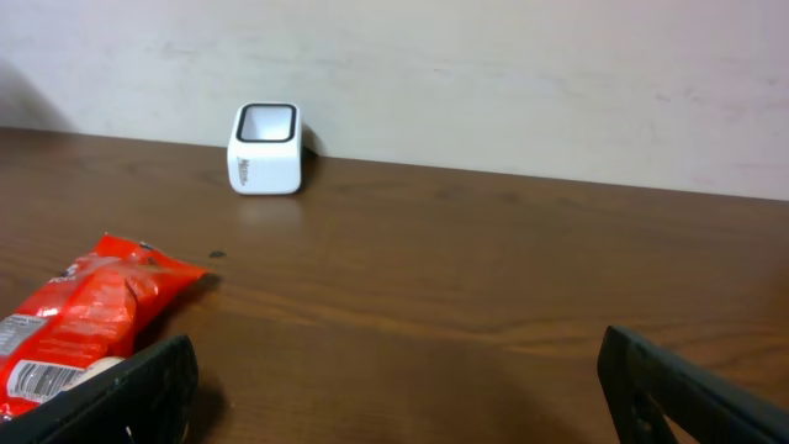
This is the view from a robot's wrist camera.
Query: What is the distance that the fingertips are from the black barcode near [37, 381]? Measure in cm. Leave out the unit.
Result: 25.6
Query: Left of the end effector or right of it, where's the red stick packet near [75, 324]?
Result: left
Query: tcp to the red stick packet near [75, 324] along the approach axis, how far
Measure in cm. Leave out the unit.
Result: 13.8
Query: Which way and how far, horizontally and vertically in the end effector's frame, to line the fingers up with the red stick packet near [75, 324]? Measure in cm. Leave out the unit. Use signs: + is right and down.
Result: (-21.1, 10.2)
